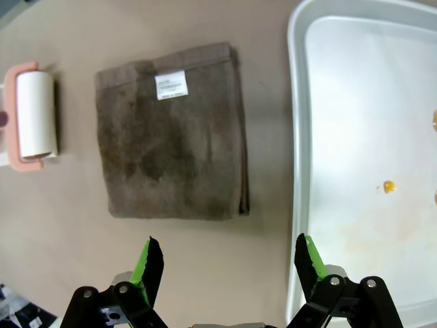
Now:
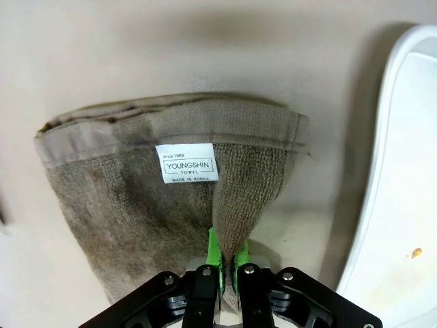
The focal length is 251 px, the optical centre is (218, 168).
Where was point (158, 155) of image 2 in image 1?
[156, 82]
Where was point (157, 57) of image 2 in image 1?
[164, 38]
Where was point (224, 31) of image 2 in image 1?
[197, 22]
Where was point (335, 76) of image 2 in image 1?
[260, 37]
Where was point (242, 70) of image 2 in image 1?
[205, 40]
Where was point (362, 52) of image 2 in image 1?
[277, 22]
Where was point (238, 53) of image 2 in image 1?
[204, 32]
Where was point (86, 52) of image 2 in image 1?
[129, 37]
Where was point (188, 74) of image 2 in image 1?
[178, 45]
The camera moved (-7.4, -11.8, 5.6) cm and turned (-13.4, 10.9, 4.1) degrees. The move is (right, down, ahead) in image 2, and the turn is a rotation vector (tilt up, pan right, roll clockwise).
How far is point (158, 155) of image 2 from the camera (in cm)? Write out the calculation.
In image 1: (156, 82)
Lens distortion: too large to triangulate
Depth ≈ 12.4 cm
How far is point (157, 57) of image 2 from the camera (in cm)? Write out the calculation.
In image 1: (164, 38)
Lens distortion: too large to triangulate
Depth ≈ 12.3 cm
